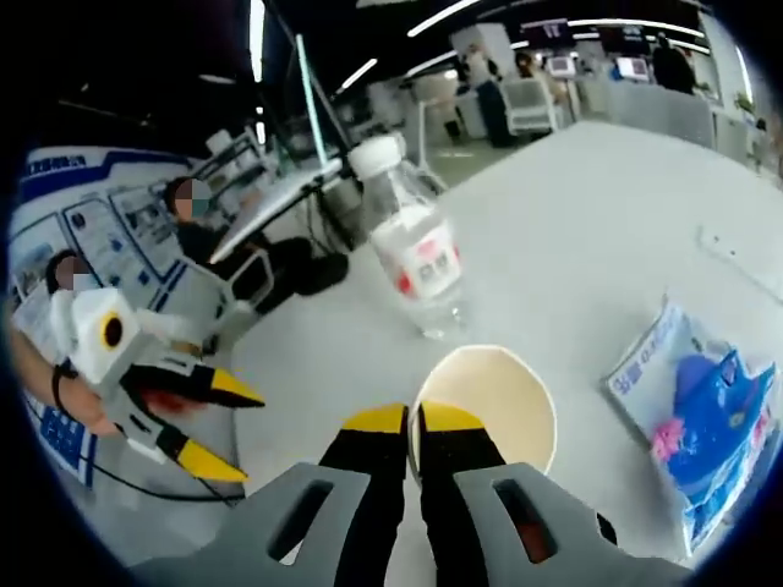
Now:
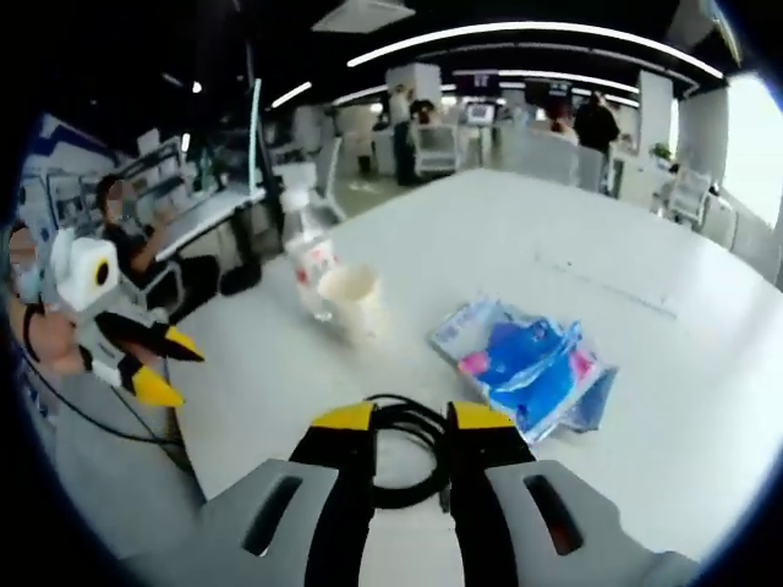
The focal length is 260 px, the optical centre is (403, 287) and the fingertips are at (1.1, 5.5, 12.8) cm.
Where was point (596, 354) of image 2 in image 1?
out of view
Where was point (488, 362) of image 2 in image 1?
[682, 437]
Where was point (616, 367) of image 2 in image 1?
out of view
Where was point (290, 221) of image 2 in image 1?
[375, 198]
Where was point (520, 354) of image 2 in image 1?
[715, 418]
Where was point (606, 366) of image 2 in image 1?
out of view
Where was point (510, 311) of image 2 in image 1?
[697, 334]
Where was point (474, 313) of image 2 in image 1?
[661, 340]
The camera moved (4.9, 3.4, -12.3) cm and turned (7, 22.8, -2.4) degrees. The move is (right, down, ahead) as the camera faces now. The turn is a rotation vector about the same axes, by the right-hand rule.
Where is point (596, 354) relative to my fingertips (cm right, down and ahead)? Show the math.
Same point in image 1: out of view, so can't triangulate
Estimated depth ≈ 23.8 cm
Right of the camera ≈ 22.9 cm
Down from the camera ≈ 8.0 cm
Offset = (right, down, depth) - fingertips = (22.9, 8.0, 23.8) - (1.1, 5.5, 12.8) = (21.8, 2.5, 11.0) cm
Between the fingers? no
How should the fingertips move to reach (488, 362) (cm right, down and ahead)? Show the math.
Same point in image 1: (682, 437)
Lens distortion: too large to triangulate
Estimated depth ≈ 23.4 cm
Right of the camera ≈ 8.2 cm
Down from the camera ≈ 7.3 cm
Offset = (right, down, depth) - fingertips = (8.2, 7.3, 23.4) - (1.1, 5.5, 12.8) = (7.1, 1.8, 10.6) cm
Between the fingers? no
